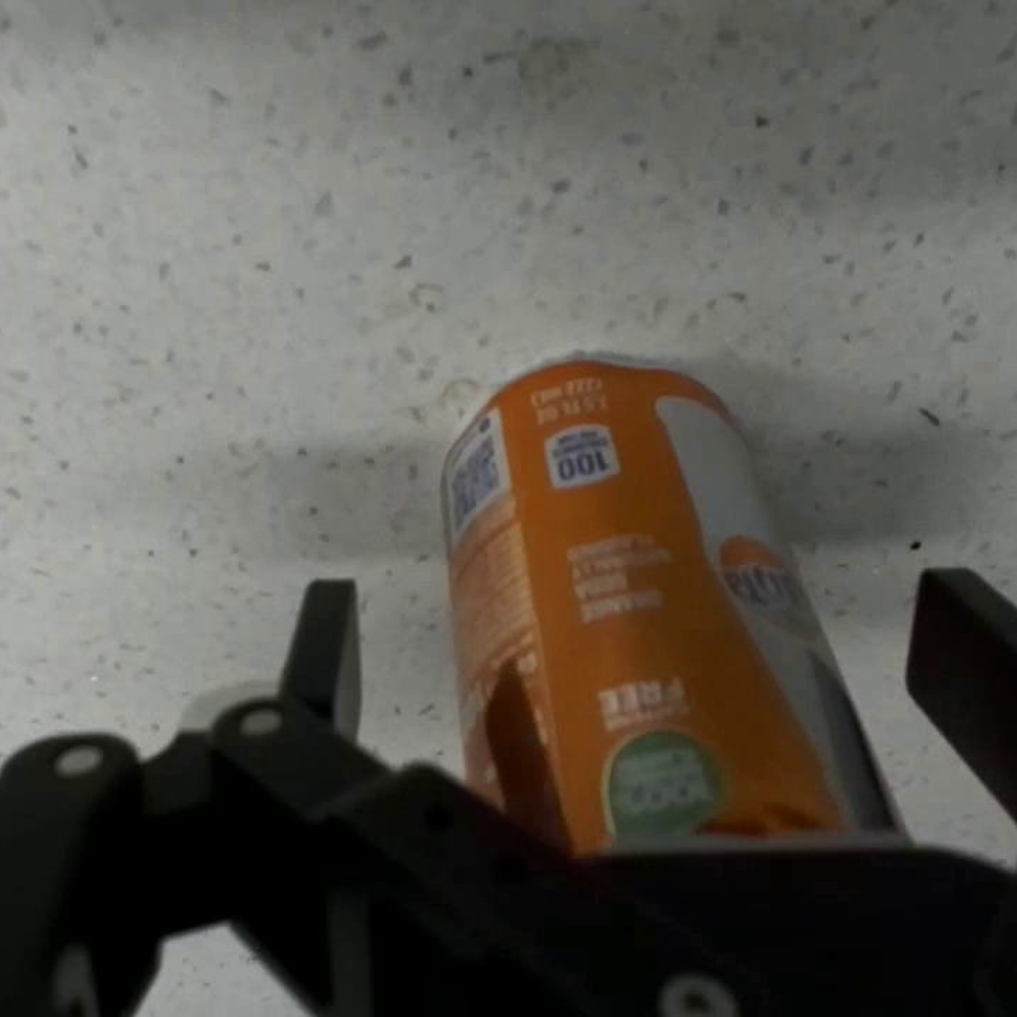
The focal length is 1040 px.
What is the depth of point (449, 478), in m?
0.187
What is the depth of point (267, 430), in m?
0.185
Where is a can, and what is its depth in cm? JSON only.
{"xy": [622, 567], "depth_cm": 14.4}
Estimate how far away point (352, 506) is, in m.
0.198
